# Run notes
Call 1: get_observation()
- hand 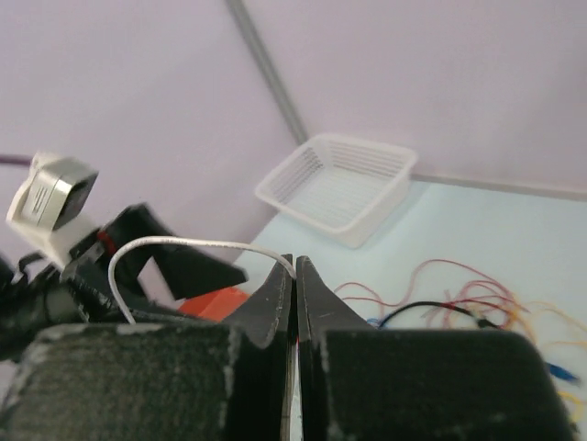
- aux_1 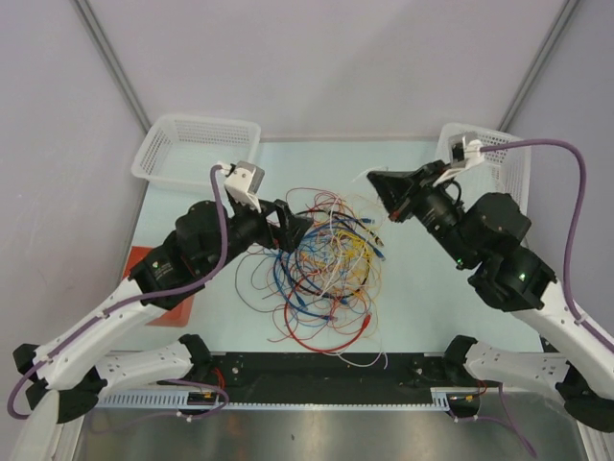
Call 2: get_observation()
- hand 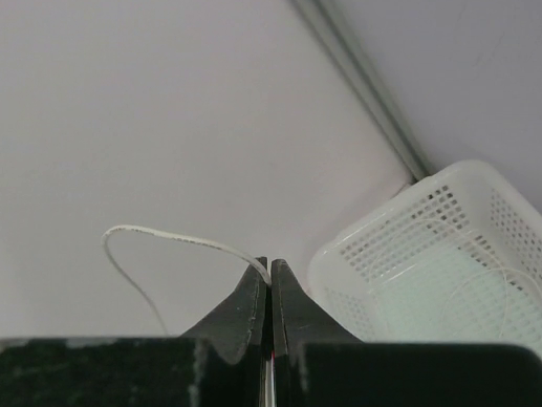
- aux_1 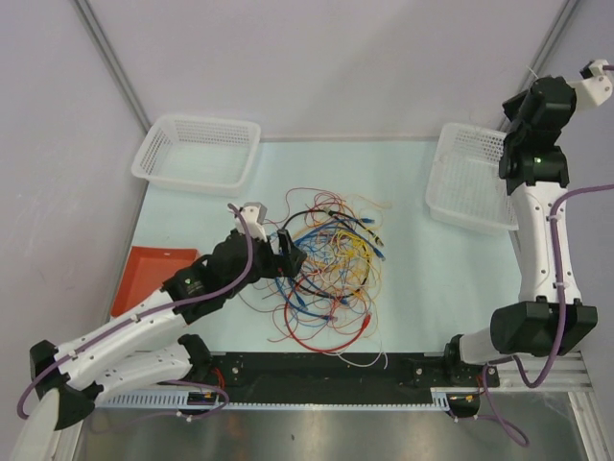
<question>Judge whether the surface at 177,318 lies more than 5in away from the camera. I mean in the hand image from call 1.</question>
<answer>Yes.</answer>
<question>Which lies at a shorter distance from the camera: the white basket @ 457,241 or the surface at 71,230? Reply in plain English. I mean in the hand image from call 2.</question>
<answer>The surface at 71,230 is closer.</answer>
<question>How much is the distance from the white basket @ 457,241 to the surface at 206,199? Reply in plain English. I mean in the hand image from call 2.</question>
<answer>Around 13.5in, point to point.</answer>
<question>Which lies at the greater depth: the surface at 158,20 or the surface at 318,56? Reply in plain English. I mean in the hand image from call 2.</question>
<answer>The surface at 318,56, I'd say.</answer>
